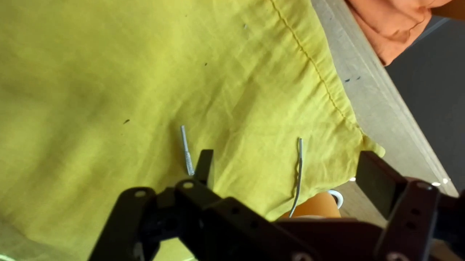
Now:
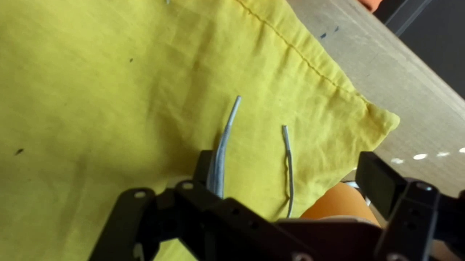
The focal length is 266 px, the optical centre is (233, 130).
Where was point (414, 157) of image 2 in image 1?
hidden
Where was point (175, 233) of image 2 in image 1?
on the gripper
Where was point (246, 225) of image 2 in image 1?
on the gripper
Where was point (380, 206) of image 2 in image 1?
on the gripper
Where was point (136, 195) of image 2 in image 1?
on the gripper
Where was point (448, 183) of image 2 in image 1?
hidden
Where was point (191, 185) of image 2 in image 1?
on the gripper
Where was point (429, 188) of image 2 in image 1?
on the gripper
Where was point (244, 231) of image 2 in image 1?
on the gripper
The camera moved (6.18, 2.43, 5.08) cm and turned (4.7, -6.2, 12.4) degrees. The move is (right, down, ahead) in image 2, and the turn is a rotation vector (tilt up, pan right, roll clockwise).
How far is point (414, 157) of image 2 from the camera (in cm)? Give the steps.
Match in image 1: hidden, so can't triangulate
Depth by eye: about 29.5 cm
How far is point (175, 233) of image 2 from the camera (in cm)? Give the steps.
Match in image 1: it moves with the camera, so can't triangulate
Depth by eye: about 11.5 cm
